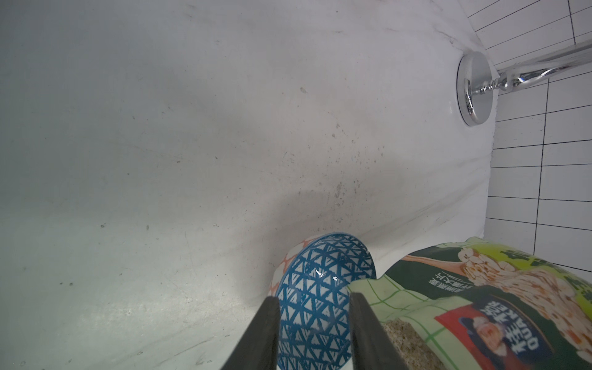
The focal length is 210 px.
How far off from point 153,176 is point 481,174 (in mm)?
694

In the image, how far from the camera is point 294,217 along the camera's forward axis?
22.4 centimetres

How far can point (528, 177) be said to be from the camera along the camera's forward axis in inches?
21.13

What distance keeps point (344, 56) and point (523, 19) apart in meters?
0.514

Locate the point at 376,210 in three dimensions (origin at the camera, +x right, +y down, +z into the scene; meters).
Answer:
(0.103, 0.033, 0.301)

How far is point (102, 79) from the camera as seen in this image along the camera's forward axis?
136 mm

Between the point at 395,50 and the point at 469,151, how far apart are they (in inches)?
12.89

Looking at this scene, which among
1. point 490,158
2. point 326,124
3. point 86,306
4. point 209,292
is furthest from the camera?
point 490,158

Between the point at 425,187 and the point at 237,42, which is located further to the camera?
the point at 425,187

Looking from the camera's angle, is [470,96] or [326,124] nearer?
[326,124]

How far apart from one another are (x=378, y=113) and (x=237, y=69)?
0.199m

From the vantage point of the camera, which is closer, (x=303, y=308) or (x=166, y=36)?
(x=166, y=36)

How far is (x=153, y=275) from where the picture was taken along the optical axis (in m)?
0.156

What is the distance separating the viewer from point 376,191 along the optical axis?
0.981ft

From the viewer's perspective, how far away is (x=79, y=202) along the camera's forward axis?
132 millimetres

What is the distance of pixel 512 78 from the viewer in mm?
408

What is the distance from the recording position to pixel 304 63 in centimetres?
22.3

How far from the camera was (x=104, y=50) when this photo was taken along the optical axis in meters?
0.136

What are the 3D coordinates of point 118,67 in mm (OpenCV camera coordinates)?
(-126, -74, 140)

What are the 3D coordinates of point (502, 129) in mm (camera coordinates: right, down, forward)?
(556, -149, 584)

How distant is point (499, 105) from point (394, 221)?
1.843ft

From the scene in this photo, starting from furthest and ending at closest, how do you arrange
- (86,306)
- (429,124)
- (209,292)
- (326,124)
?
1. (429,124)
2. (326,124)
3. (209,292)
4. (86,306)

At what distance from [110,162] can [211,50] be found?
10.9 centimetres
